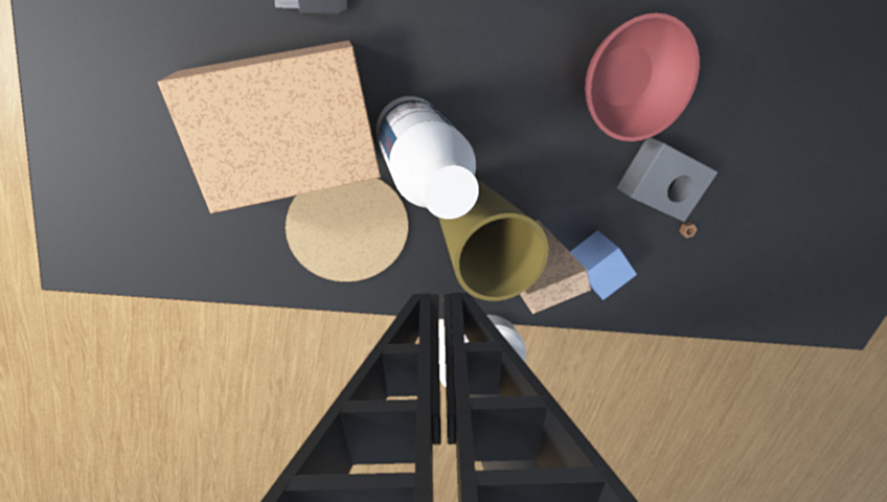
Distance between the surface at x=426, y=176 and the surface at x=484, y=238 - 15.2 centimetres
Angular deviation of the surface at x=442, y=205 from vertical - 90 degrees
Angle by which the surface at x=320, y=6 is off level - 2 degrees
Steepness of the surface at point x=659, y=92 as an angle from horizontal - 46 degrees
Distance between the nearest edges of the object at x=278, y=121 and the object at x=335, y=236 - 0.4 centimetres
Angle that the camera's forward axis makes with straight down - 30 degrees
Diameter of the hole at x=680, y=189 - 2.6 centimetres
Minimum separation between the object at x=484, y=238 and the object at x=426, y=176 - 1.9 centimetres
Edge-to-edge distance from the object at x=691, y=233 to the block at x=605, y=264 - 6.9 centimetres
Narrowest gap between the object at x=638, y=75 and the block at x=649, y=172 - 1.7 centimetres
